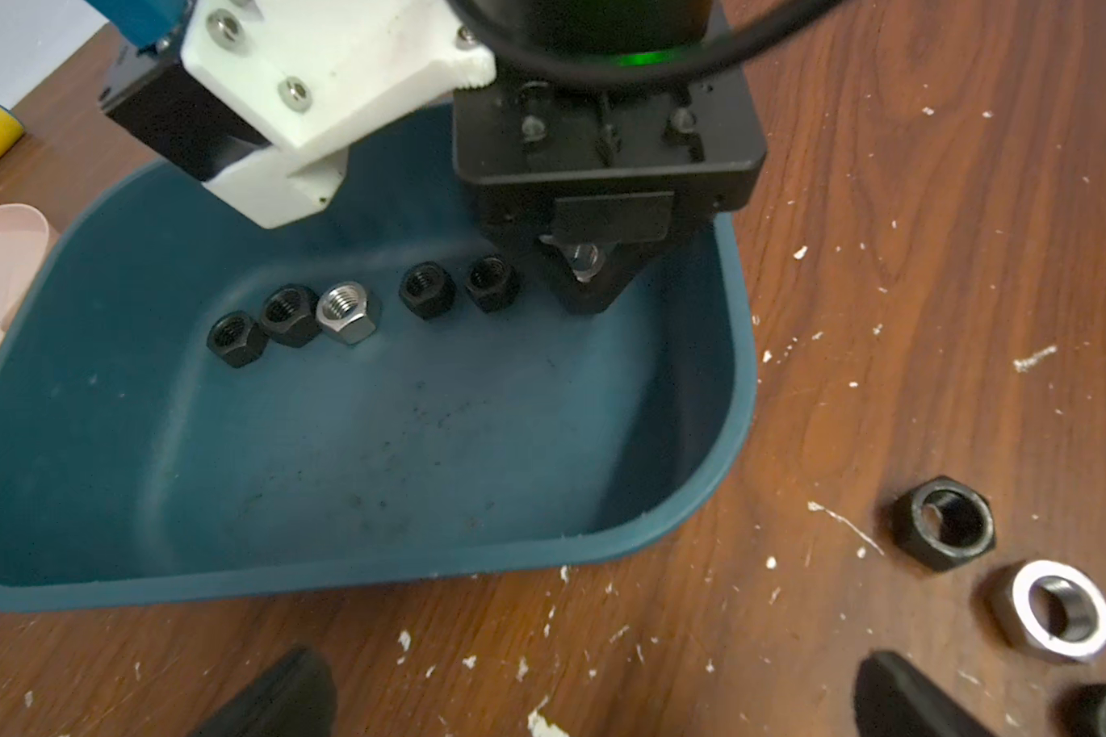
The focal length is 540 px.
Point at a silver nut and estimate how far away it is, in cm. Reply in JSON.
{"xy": [1076, 638], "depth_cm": 15.1}
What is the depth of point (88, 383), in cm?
20.8
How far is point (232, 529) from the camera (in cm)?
21.1
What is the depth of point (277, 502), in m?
0.21
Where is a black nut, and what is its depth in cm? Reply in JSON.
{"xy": [941, 520], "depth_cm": 17.6}
